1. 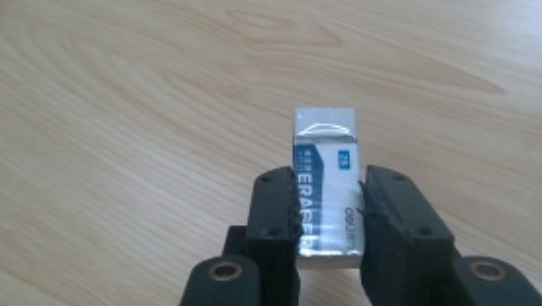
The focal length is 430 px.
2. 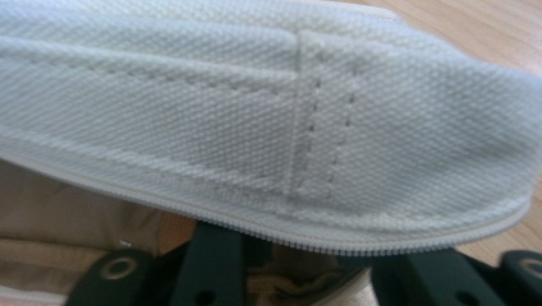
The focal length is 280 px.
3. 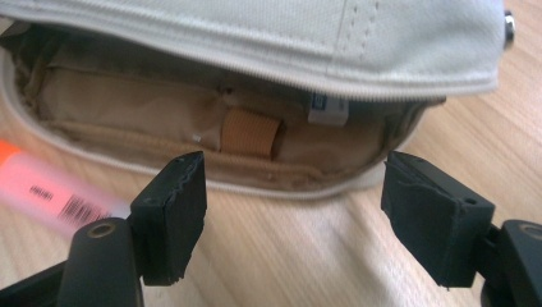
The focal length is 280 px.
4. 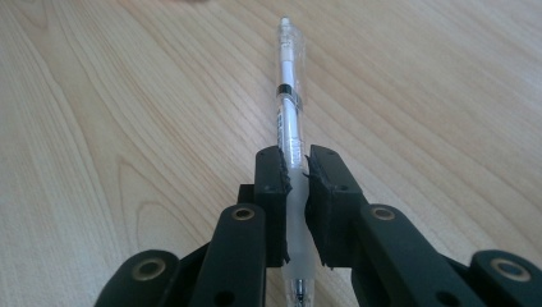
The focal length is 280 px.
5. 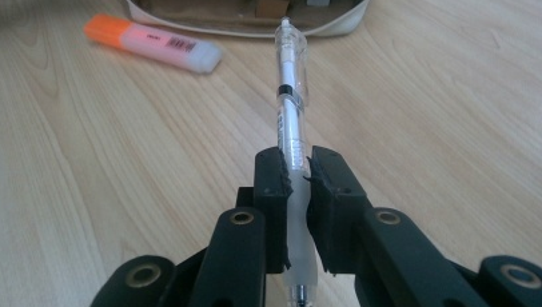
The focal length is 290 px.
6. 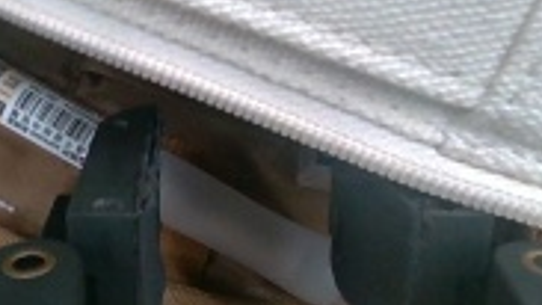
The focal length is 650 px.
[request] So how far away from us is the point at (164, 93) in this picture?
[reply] 12.9 centimeters.
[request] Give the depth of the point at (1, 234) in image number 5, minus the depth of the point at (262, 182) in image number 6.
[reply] 3.8 centimeters.
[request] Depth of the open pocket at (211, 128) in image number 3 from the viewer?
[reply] 14.5 centimeters.
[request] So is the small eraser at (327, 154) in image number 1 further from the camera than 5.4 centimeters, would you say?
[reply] Yes.
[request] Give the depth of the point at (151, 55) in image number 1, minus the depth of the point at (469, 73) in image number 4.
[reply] 5.5 centimeters.
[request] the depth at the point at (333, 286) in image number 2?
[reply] 9.8 centimeters.
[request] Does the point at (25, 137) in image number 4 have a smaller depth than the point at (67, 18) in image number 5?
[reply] Yes.
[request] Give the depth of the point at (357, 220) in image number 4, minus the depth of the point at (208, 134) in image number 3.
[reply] -7.4 centimeters.
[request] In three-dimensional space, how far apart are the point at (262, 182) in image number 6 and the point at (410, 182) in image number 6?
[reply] 6.0 centimeters.
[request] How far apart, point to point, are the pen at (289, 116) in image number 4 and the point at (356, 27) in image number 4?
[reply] 11.2 centimeters.
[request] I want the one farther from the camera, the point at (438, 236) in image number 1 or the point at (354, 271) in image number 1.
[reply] The point at (354, 271) in image number 1.
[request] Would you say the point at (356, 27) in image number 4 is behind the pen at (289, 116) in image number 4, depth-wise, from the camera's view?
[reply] Yes.
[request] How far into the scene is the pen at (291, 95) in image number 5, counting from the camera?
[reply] 10.6 centimeters.
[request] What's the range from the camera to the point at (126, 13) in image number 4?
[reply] 20.2 centimeters.
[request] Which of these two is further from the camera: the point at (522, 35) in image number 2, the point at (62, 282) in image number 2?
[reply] The point at (522, 35) in image number 2.
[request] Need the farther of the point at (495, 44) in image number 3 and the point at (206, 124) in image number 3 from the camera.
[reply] The point at (206, 124) in image number 3.
